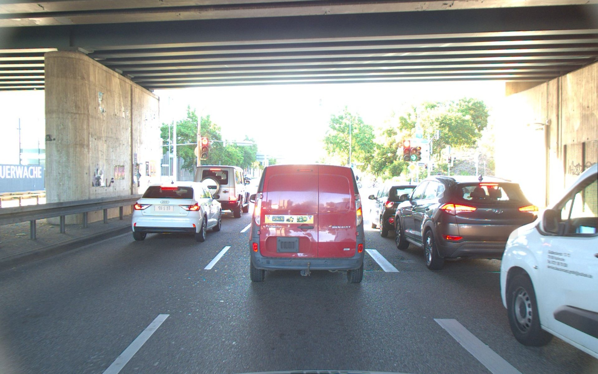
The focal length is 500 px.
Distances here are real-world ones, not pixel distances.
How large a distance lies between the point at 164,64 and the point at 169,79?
2213mm

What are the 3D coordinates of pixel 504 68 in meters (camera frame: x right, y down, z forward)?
(7.26, -3.99, 18.23)

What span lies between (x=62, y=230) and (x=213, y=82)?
9.49 m

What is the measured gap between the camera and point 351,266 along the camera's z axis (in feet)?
23.9

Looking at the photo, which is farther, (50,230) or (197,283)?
(50,230)

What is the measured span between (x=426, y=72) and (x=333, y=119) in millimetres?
56848

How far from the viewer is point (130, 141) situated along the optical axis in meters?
18.6

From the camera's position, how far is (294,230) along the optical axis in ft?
23.7

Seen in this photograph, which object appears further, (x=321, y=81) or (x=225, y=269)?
(x=321, y=81)

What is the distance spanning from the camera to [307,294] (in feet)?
23.1

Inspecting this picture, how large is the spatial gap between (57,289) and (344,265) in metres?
4.06

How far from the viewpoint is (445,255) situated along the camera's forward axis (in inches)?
340

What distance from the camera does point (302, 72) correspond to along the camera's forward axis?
18.8 metres

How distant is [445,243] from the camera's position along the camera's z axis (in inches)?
337

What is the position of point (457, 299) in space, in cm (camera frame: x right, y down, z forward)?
(208, 149, 683)

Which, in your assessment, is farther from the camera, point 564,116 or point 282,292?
point 564,116

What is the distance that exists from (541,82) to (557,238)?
61.4 feet

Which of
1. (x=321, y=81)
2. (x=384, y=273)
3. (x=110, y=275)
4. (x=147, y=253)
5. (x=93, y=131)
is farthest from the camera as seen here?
(x=321, y=81)

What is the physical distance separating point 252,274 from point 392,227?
667 centimetres

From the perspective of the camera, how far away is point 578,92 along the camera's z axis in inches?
615

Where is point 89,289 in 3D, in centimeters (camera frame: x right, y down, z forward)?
(-301, 140, 705)

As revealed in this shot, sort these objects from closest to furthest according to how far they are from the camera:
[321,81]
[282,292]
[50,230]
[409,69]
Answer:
1. [282,292]
2. [50,230]
3. [409,69]
4. [321,81]

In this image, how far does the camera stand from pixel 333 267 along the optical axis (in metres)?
7.23
